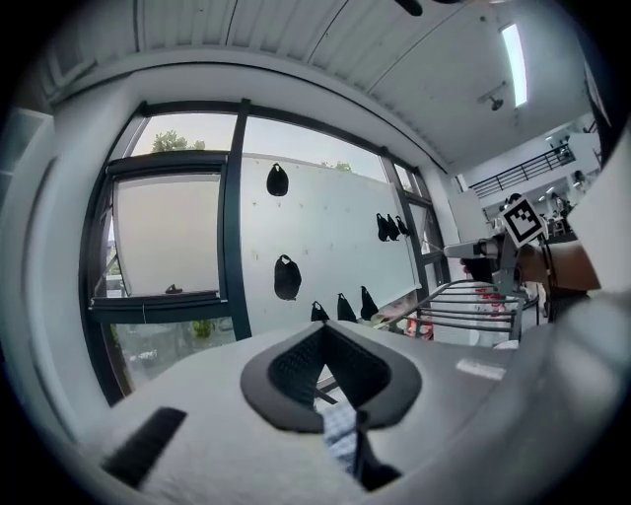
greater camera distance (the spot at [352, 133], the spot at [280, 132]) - The spot at [352, 133]
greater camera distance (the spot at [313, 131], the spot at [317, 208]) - The spot at [313, 131]
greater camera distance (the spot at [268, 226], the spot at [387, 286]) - The spot at [387, 286]
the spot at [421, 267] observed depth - 1.4 m
